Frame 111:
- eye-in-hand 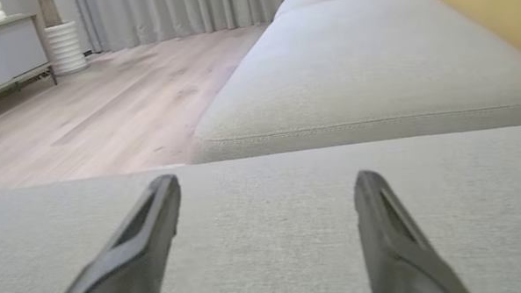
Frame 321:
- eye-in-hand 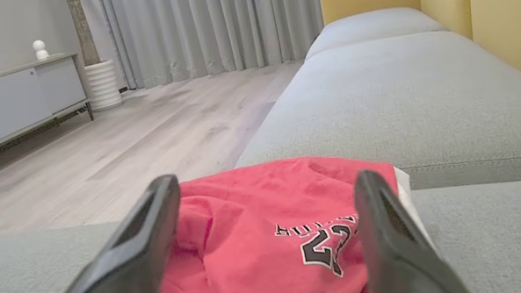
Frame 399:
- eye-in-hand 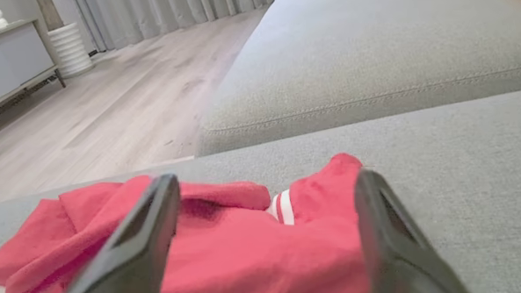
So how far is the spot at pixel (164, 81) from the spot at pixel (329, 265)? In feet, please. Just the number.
7.3
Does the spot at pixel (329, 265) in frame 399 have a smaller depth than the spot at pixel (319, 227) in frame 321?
Yep
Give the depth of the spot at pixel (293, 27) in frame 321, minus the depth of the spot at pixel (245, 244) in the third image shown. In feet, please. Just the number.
11.2
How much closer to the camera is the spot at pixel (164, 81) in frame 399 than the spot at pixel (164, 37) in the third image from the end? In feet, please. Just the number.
4.9
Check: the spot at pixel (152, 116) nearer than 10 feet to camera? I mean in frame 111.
Yep
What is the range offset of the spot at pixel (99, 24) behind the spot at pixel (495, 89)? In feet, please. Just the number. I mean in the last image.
10.9
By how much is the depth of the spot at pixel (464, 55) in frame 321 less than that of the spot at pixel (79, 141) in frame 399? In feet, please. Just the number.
2.8
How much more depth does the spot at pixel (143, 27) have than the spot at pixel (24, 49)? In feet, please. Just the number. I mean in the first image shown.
3.6
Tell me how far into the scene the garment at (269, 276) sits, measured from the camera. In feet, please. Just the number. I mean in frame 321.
0.7
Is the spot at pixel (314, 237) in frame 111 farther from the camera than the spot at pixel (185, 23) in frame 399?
Nope
